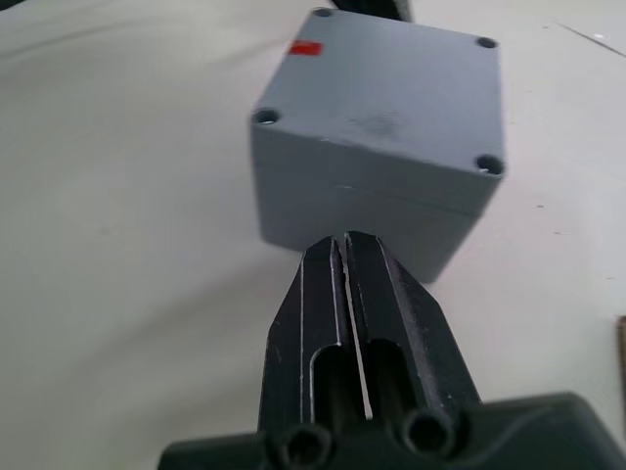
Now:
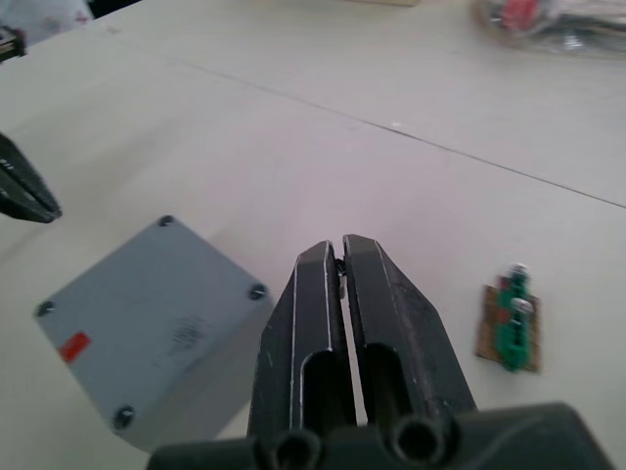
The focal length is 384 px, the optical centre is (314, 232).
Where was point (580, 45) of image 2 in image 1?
out of view
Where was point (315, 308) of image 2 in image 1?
on the gripper
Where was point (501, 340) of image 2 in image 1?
out of view
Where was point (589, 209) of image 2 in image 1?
out of view
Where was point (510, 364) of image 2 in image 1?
out of view
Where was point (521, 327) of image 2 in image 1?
out of view
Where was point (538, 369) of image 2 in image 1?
out of view
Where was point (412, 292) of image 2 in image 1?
on the gripper
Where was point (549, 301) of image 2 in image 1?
out of view
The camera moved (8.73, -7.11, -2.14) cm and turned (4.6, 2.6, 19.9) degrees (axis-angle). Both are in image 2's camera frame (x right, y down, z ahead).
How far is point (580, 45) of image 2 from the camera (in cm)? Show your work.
In image 1: out of view, so can't triangulate
Depth by eye: about 34.8 cm
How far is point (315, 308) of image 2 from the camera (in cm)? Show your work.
In image 1: it moves with the camera, so can't triangulate
Depth by eye: about 7.1 cm
